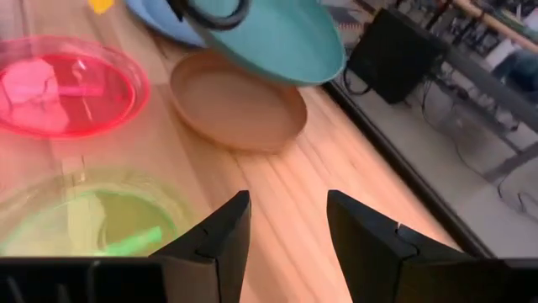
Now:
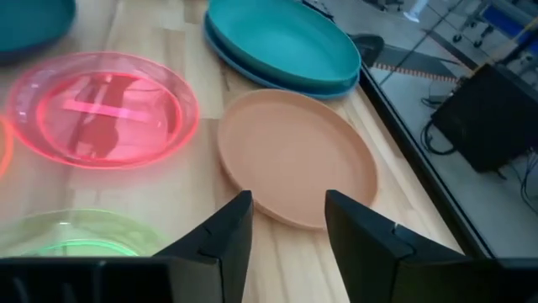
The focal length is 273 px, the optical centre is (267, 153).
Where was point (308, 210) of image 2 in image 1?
[259, 139]
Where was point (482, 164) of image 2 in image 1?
[393, 97]
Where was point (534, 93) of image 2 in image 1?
[421, 30]
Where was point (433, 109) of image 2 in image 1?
[347, 56]
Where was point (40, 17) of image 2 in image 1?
out of view
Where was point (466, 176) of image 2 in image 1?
[382, 109]
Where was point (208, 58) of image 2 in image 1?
[138, 30]
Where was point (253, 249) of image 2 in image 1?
[224, 173]
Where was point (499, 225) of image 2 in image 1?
[411, 144]
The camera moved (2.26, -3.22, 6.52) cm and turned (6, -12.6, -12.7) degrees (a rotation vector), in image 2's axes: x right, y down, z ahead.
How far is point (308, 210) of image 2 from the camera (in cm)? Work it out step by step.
Same point in image 1: (259, 139)
Lens distortion: small
Corrected for the turn = (259, 139) rotated by (-6, 12.6, 12.7) degrees = (319, 173)
Parallax in y = 173 - 210 = -37 px
Pixels from centre = 173 - 153 = 20 px
Depth = (focal length * move down - pixels from centre * move ahead) / parallax = (273 * (-3.22) - 20 * 6.52) / (-37) = (-879.06 - 130.4) / (-37) = -1009.46 / (-37) = 27.3 cm
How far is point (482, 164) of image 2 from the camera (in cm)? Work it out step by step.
Same point in image 1: (393, 97)
Lens distortion: small
Corrected for the turn = (393, 97) rotated by (-6, 12.6, 12.7) degrees = (481, 160)
Parallax in y = 160 - 164 = -4 px, too small to triangulate
Depth ≈ 192.0 cm
